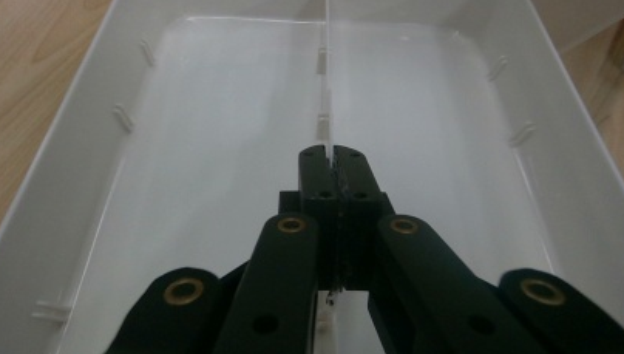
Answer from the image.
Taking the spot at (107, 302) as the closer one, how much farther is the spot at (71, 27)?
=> 4.4 centimeters
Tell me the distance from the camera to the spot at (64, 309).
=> 12.6 centimeters
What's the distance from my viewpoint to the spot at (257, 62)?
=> 19.4 centimeters
